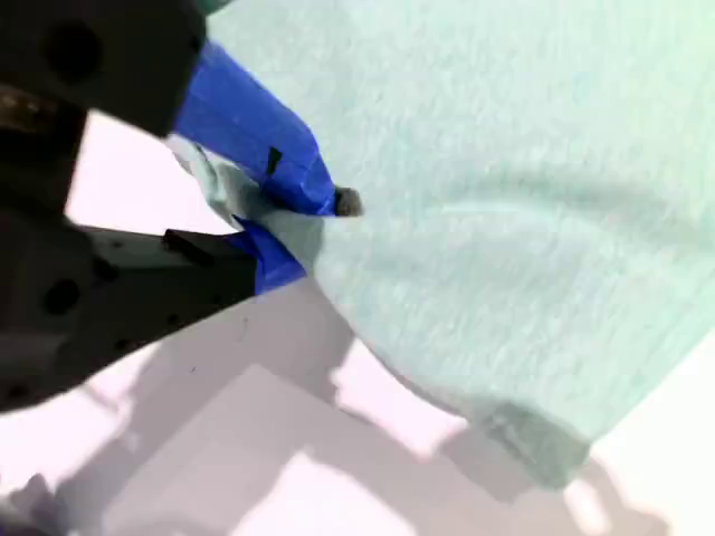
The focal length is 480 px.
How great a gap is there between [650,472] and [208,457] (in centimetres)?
10.7

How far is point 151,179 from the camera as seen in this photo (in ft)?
0.521

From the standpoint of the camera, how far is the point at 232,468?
129 mm

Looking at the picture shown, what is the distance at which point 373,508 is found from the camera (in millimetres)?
116

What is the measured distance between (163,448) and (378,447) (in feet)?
0.206

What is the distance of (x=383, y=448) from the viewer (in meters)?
0.118

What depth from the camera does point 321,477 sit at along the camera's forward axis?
0.121 m

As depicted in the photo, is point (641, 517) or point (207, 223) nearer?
point (641, 517)

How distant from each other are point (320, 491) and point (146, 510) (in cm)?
5.1

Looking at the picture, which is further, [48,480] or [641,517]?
[48,480]

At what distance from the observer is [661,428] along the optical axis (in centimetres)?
10.1

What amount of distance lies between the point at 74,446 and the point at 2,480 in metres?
0.027

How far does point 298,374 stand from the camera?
0.423ft

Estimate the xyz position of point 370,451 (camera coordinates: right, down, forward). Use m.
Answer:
(-0.003, 0.052, 0.119)

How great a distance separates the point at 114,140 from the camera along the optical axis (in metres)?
0.167

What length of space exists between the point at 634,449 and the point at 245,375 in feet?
0.314

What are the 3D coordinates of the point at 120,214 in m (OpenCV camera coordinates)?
(-0.085, -0.016, 0.159)

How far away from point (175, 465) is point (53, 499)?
0.041m

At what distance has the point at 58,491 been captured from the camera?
0.142 m

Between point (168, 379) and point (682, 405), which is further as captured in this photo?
point (168, 379)

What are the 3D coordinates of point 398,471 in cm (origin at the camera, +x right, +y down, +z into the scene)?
(0.4, 5.6, 11.6)
